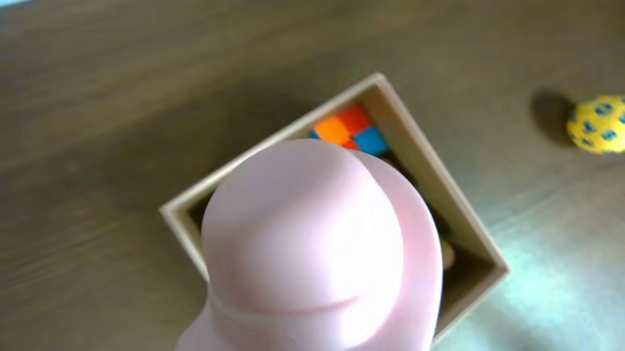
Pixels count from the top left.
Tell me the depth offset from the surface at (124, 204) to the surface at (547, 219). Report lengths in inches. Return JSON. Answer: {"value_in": 3.2}
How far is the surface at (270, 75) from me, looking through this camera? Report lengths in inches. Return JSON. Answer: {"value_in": 13.2}
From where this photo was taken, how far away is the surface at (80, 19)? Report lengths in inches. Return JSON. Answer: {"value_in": 12.1}
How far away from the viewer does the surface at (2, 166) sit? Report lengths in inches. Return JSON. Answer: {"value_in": 11.0}
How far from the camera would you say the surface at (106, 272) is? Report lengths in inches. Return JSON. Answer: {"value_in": 11.2}
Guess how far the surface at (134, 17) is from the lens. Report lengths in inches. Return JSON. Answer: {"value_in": 12.5}
